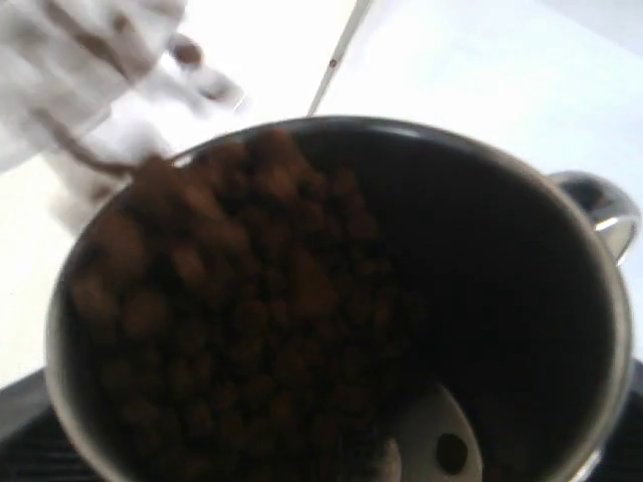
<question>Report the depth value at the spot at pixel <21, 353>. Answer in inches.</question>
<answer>14.9</answer>
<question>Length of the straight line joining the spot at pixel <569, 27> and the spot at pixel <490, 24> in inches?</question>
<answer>2.7</answer>
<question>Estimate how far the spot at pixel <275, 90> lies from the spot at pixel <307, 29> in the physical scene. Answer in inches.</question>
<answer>2.6</answer>
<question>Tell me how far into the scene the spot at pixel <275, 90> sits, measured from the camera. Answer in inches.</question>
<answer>19.3</answer>
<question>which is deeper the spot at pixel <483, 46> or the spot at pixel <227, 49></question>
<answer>spot at pixel <483, 46></answer>
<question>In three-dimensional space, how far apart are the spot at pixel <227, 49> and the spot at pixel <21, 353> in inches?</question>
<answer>11.1</answer>
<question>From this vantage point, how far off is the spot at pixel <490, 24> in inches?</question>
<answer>19.1</answer>
